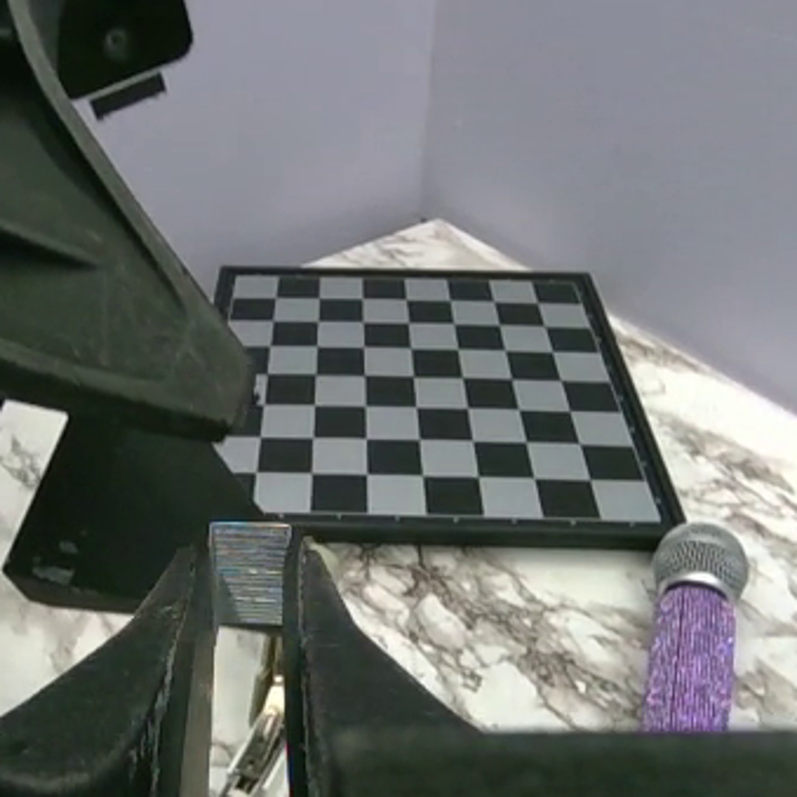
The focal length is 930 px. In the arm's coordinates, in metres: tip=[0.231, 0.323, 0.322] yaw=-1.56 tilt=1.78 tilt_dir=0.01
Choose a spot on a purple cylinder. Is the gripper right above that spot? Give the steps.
Purple cylinder: pixel (690, 682)
Going straight down, the gripper lands at: (253, 576)
Error right in the image ≈ 0.204 m
Error up in the image ≈ 0.179 m (as if seen from straight overhead; perspective puts the point's pixel below the landing spot)
Image right, in the arm's axes = (cos(yaw), sin(yaw)) = (cos(-1.56), sin(-1.56)) = (0.011, -1.000)
Image up, in the arm's axes = (-sin(yaw), cos(yaw)) = (1.000, 0.011)
Move = error right * image right + error up * image up = 0.204 * (0.011, -1.000) + 0.179 * (1.000, 0.011) = (0.181, -0.202) m
Target = tip + move = (0.231, 0.323) + (0.181, -0.202) = (0.412, 0.121) m
Length of the move = sqrt(0.181^2 + (-0.202)^2) = 0.271 m
Lined up (within 0.02 m)? 0.271 >= 0.02, so no
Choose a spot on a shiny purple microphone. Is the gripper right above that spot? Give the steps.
Shiny purple microphone: pixel (699, 565)
Going straight down, the gripper lands at: (253, 576)
Error right in the image ≈ 0.232 m
Error up in the image ≈ 0.251 m
Image right, in the arm's axes = (cos(yaw), sin(yaw)) = (cos(-1.56), sin(-1.56)) = (0.011, -1.000)
Image up, in the arm's axes = (-sin(yaw), cos(yaw)) = (1.000, 0.011)
Move = error right * image right + error up * image up = 0.232 * (0.011, -1.000) + 0.251 * (1.000, 0.011) = (0.254, -0.229) m
Target = tip + move = (0.231, 0.323) + (0.254, -0.229) = (0.485, 0.094) m
Length of the move = sqrt(0.254^2 + (-0.229)^2) = 0.342 m
Lined up (within 0.02 m)? 0.342 >= 0.02, so no
